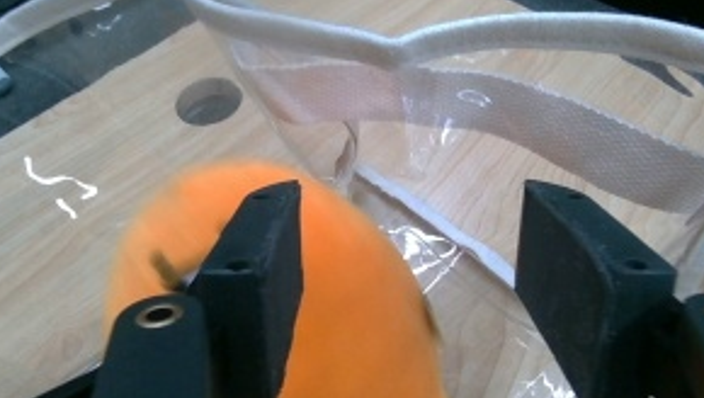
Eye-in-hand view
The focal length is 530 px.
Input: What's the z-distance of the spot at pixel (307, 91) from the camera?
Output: The camera is 19.1 centimetres from the spot at pixel (307, 91).
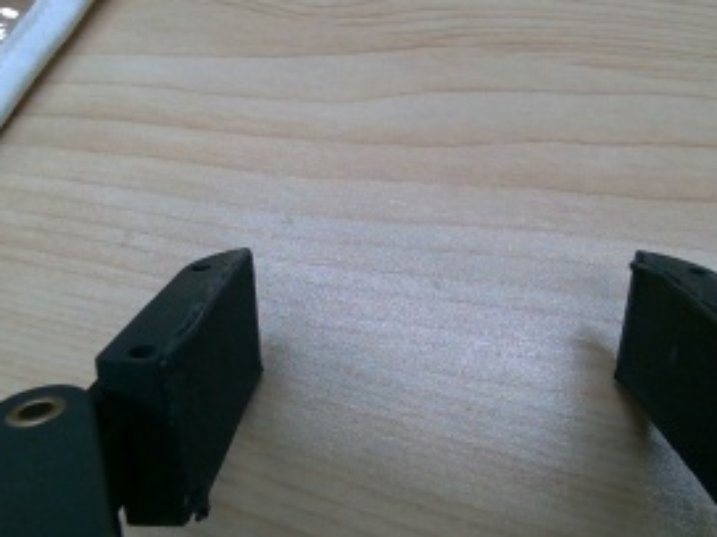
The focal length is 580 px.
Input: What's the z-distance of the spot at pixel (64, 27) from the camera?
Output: The camera is 14.3 centimetres from the spot at pixel (64, 27).
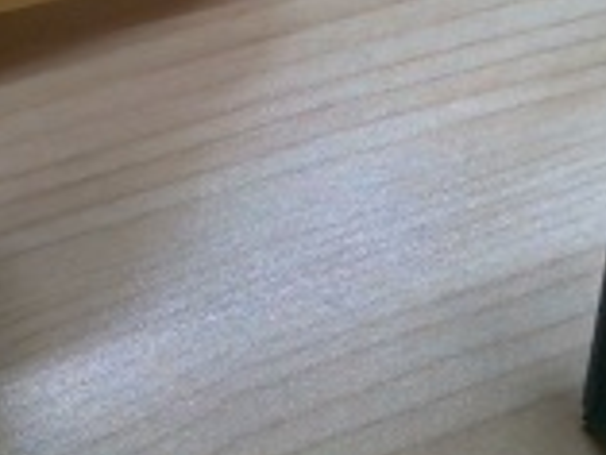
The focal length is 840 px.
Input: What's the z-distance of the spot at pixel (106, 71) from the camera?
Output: The camera is 12.4 centimetres from the spot at pixel (106, 71).
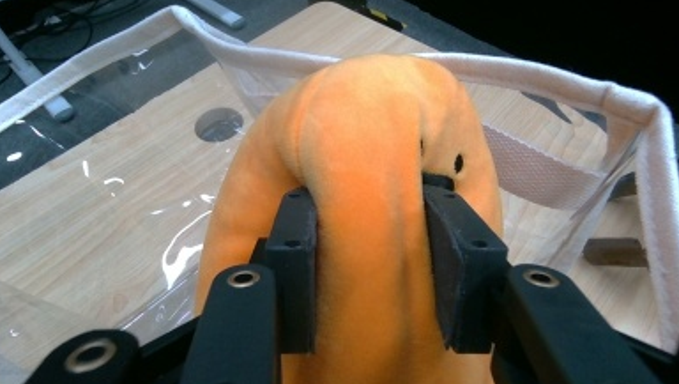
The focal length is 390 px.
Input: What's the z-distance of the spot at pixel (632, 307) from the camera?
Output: The camera is 28.3 centimetres from the spot at pixel (632, 307).
